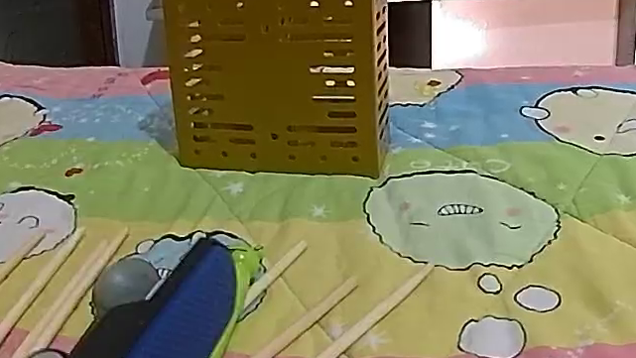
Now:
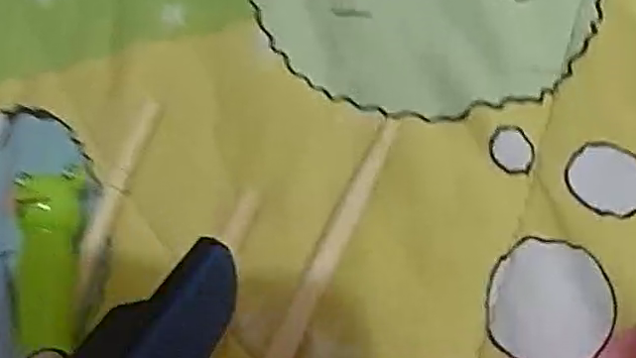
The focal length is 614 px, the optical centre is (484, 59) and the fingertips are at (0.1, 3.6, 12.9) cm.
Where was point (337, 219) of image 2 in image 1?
[392, 295]
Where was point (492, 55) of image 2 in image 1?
[490, 247]
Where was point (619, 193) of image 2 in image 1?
[542, 304]
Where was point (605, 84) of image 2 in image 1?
[549, 264]
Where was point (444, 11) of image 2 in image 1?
[468, 228]
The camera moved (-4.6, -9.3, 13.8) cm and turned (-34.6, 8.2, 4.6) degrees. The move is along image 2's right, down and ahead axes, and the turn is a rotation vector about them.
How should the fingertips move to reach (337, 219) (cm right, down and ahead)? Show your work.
In image 1: (392, 295)
Lens distortion: too large to triangulate
Estimated depth ≈ 14.1 cm
Right of the camera ≈ -3.5 cm
Down from the camera ≈ 3.9 cm
From the fingertips = (right, down, depth) - fingertips = (-3.5, 3.9, 14.1) - (0.1, 3.6, 12.9) = (-3.6, 0.3, 1.2) cm
Between the fingers? maybe
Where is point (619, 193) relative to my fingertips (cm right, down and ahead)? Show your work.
In image 1: (542, 304)
Lens distortion: too large to triangulate
Estimated depth ≈ 14.7 cm
Right of the camera ≈ 3.4 cm
Down from the camera ≈ 3.3 cm
From the fingertips = (right, down, depth) - fingertips = (3.4, 3.3, 14.7) - (0.1, 3.6, 12.9) = (3.3, -0.3, 1.8) cm
Between the fingers? no
